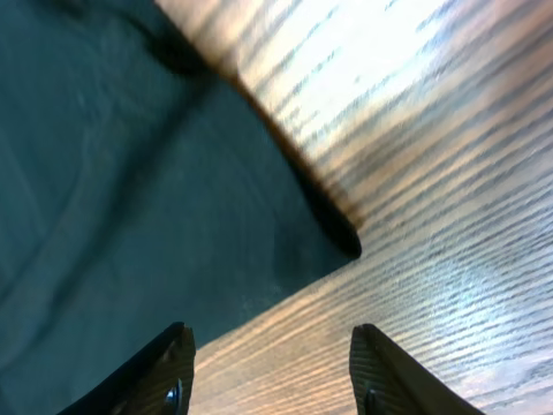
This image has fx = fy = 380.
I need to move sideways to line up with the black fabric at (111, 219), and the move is eight centimetres left.
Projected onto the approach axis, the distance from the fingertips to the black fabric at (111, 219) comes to nine centimetres.
